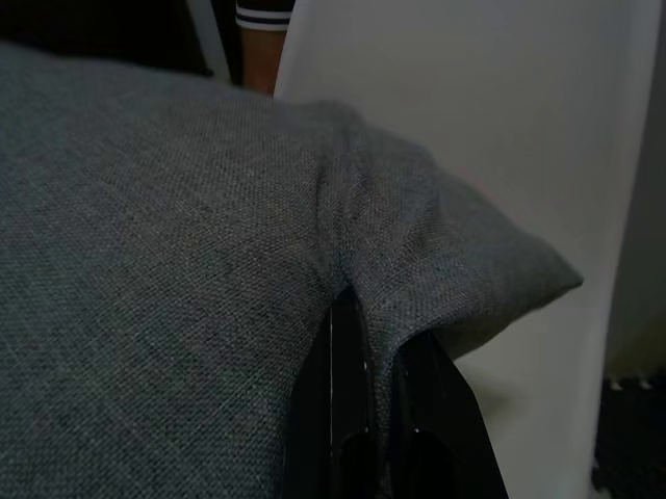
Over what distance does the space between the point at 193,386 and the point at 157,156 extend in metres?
0.062

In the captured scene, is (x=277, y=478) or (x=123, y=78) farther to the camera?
(x=123, y=78)

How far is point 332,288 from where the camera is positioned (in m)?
0.103

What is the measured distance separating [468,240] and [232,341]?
0.068 meters

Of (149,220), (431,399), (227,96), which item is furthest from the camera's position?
(227,96)

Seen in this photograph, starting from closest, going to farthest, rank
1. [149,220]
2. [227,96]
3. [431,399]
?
[431,399]
[149,220]
[227,96]

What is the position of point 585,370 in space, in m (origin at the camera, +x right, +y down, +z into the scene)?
(0.236, 0.121, 0.391)

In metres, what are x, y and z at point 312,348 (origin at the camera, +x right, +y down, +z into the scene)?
(-0.004, 0.021, 0.083)

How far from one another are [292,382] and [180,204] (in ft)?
0.164

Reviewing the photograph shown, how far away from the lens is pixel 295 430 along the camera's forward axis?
0.218 feet

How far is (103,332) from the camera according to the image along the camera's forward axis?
0.262 ft

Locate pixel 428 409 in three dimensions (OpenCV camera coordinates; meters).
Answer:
(0.016, 0.027, 0.069)

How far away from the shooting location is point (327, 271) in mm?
104

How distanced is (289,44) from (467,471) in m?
0.390

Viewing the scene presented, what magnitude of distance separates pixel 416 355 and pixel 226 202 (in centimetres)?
5.8

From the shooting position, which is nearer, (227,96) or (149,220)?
(149,220)

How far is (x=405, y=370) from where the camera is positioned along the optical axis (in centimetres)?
7.4

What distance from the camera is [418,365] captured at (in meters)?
0.075

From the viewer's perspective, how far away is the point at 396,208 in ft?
0.382

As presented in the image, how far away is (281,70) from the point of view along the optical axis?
1.232 feet

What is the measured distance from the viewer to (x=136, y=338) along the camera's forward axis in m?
0.080

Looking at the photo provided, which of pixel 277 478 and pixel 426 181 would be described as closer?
pixel 277 478
